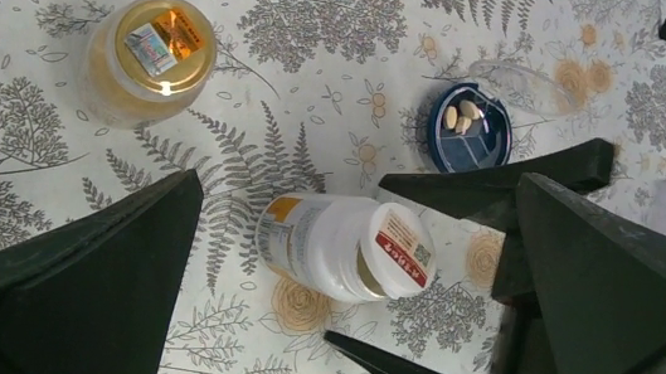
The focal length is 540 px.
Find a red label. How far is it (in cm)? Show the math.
Position in the image: (389, 244)
Opposite edges: (378, 233), (426, 281)
Span in the image = √((426 - 378)² + (281 - 233)²) = 68 px
True span ≈ 3.0 cm
Distance from the camera = focal length × true span / span in the image = 540 × 3.0 / 68 = 23.8 cm
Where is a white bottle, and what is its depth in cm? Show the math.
Position in the image: (344, 242)
Opposite edges: (341, 301), (350, 196)
Span in the image = √((350 - 341)² + (301 - 196)²) = 105 px
True span ≈ 4.7 cm
Distance from the camera = focal length × true span / span in the image = 540 × 4.7 / 105 = 24.2 cm
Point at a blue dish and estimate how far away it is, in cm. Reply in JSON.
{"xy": [474, 150], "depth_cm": 39.1}
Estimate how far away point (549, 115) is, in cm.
44.9
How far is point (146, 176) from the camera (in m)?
0.286
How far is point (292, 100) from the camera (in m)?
0.332
